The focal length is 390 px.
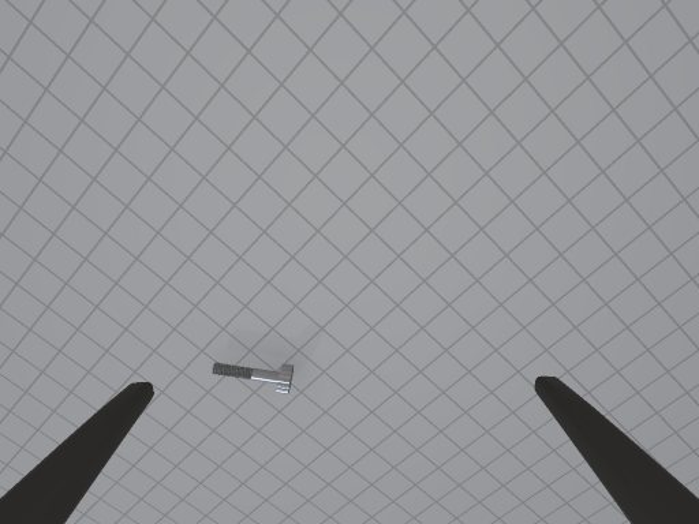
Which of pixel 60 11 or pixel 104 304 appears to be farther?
pixel 104 304

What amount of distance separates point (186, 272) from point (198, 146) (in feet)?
0.162

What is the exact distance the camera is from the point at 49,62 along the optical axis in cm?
13.3

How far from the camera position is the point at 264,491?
18.9 centimetres

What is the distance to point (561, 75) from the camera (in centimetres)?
13.1

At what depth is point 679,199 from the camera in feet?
0.466

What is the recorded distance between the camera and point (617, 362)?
6.41 inches

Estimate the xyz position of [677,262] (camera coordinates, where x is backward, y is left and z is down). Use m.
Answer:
(-0.149, -0.126, 0.000)

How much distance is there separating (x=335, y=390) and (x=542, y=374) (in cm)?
8.9

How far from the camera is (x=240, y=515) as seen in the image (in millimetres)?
194

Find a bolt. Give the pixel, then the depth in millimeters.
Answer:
(258, 374), 160 millimeters

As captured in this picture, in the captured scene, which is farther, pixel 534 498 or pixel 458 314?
pixel 534 498

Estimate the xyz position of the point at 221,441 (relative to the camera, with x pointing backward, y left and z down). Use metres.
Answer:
(-0.180, 0.059, 0.083)

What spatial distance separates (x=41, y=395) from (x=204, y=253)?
4.15 inches

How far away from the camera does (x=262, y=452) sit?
7.15 inches

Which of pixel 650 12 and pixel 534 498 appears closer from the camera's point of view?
pixel 650 12

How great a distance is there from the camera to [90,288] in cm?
15.9

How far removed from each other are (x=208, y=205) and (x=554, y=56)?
0.131 meters
